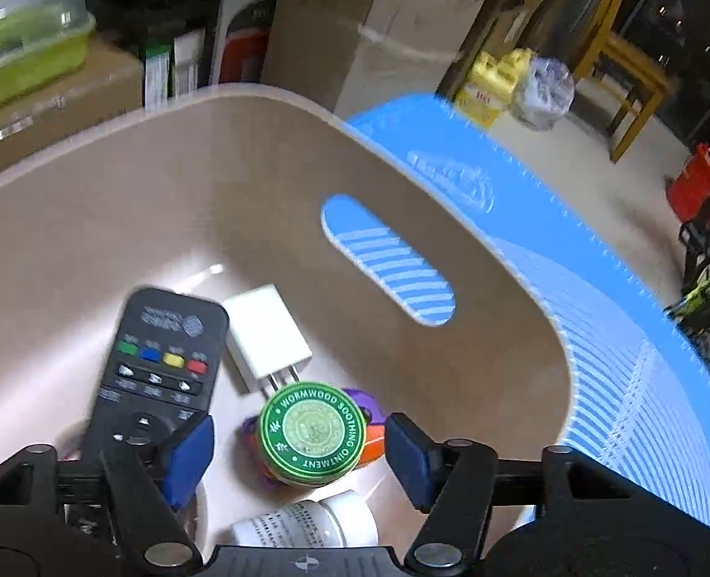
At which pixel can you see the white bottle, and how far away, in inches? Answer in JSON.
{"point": [308, 524], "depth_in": 6.8}
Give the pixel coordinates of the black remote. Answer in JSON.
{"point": [162, 365]}
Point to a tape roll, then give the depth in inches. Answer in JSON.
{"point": null, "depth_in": null}
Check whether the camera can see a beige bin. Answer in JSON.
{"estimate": true}
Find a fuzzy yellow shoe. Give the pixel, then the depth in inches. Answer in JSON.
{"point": null, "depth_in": null}
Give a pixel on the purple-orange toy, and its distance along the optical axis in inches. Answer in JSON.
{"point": [369, 438], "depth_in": 8.4}
